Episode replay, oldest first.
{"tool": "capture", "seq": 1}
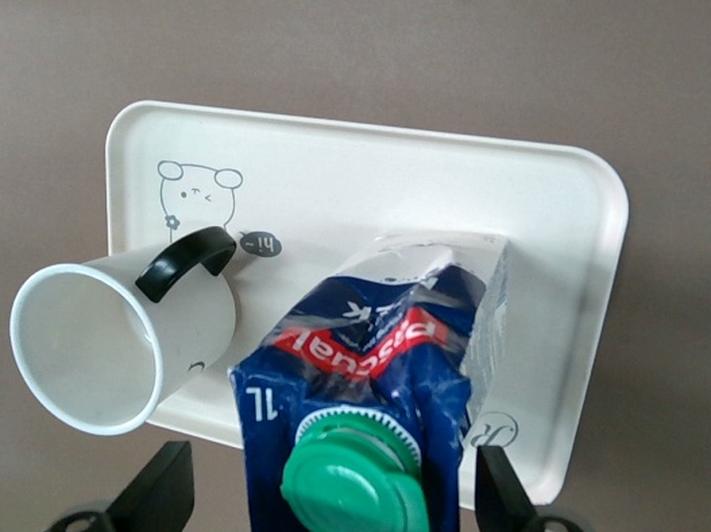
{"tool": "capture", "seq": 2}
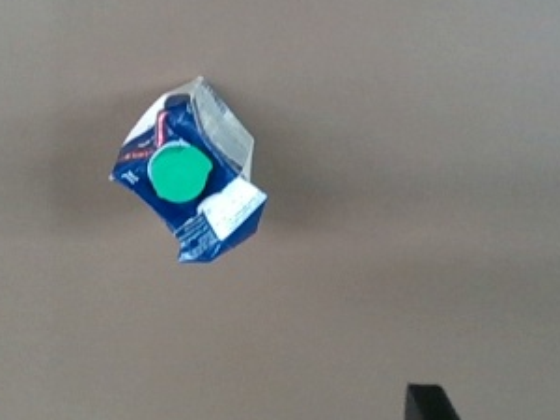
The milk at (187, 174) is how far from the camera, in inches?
About 15.7 inches.
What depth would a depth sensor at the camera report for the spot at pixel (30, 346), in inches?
About 24.6 inches.
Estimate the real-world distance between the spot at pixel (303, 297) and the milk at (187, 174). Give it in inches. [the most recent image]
About 10.4 inches.
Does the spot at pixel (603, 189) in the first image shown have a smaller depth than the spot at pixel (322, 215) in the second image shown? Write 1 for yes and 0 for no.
1
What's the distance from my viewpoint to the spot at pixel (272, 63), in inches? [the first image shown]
About 11.9 inches.
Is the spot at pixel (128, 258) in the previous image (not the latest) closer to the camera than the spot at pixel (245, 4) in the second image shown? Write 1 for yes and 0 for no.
1
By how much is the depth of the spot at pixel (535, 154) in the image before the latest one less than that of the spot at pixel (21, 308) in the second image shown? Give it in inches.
13.7 inches.
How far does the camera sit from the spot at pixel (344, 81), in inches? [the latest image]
About 23.2 inches.
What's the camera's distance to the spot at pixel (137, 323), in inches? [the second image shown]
About 24.7 inches.
